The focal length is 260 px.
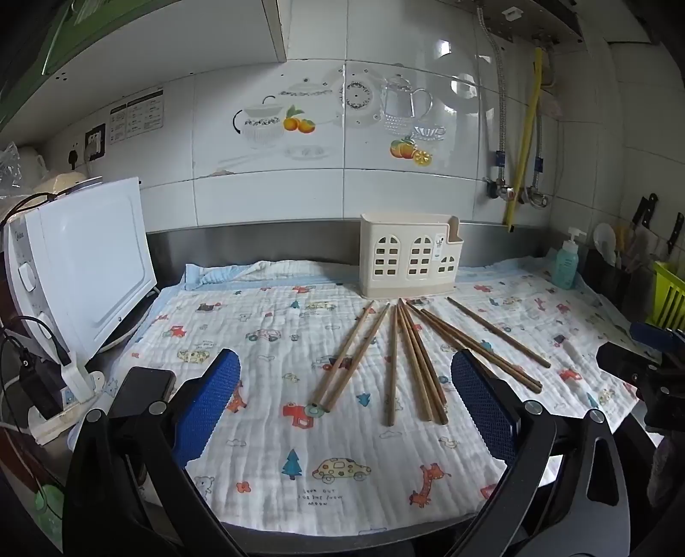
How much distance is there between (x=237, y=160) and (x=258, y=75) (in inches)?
7.58

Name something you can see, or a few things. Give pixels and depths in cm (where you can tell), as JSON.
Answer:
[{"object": "white patterned cloth", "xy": [342, 453], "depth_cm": 20.4}, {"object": "dark phone", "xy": [141, 385], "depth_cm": 23.4}, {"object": "cream plastic utensil holder", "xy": [409, 257], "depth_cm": 44.3}, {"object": "white appliance", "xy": [85, 266]}]

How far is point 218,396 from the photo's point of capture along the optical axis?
8.5 centimetres

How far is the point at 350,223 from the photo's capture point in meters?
0.541

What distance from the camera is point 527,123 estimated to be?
1.467 feet

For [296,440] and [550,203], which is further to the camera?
[550,203]

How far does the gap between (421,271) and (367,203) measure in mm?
198

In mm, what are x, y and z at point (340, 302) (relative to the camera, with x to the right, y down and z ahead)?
(-10, 44, 457)

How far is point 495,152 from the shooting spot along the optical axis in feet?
1.759

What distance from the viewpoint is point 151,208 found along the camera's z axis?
475mm

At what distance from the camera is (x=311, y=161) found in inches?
19.74

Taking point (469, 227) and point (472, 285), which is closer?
point (472, 285)

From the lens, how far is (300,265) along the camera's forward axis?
53.4 centimetres

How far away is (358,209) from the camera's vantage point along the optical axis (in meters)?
0.558

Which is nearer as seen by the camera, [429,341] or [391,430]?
[391,430]

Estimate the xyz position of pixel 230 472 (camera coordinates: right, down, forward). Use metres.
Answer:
(-0.103, 0.175, 0.171)

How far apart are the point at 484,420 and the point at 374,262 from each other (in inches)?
14.84

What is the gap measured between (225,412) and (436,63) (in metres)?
0.742
